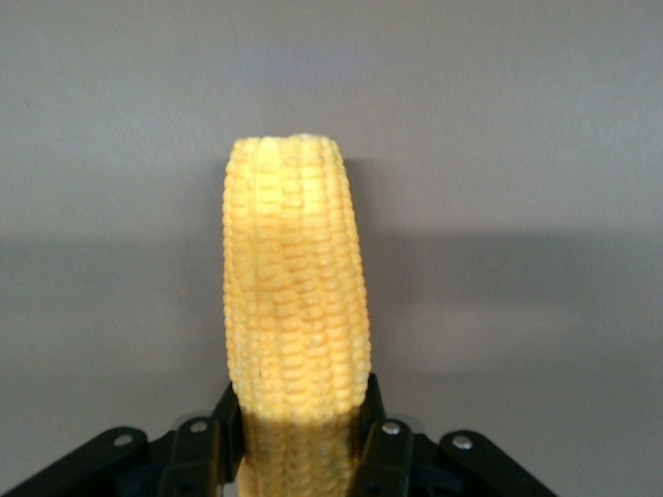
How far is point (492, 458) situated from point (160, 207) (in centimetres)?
14.7

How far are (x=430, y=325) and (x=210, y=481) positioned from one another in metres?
0.107

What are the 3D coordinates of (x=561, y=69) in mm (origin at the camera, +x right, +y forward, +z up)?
(88, 154, 70)

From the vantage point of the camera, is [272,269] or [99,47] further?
[99,47]

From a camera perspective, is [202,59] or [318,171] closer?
[318,171]

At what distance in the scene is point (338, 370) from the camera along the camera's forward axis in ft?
0.395

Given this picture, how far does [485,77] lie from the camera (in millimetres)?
155

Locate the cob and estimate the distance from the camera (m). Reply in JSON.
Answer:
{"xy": [295, 290], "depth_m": 0.118}

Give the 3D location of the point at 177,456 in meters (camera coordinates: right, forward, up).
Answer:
(-0.041, 0.103, -0.054)

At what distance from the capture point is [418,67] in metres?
0.155

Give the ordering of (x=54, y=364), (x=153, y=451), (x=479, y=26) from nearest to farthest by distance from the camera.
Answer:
(x=153, y=451), (x=479, y=26), (x=54, y=364)

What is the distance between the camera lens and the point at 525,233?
163mm

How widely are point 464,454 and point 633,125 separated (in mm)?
143

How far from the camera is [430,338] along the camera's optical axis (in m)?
0.170

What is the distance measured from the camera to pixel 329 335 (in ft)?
0.391

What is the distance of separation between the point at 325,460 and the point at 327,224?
72 millimetres

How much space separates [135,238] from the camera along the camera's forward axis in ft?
0.546

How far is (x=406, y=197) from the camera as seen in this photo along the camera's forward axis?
162 millimetres
